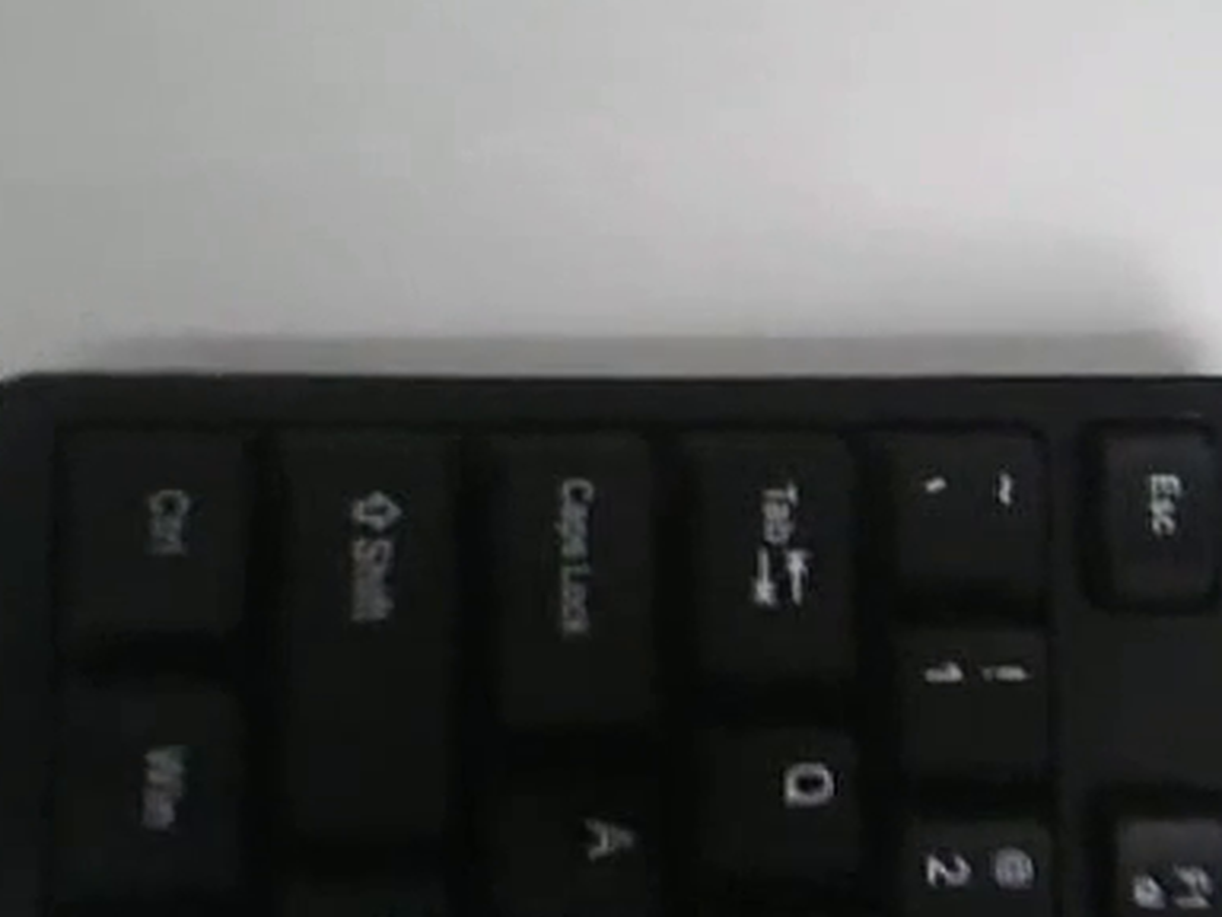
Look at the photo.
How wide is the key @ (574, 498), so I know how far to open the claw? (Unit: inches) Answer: That'd be about 0.6 in.
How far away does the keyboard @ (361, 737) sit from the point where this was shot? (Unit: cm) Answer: 14.6 cm, roughly.
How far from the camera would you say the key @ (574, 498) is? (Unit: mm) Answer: Somewhere near 150 mm.
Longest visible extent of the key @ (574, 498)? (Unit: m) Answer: Approximately 0.028 m.
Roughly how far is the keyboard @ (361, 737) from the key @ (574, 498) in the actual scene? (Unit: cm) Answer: They're about 3.0 cm apart.
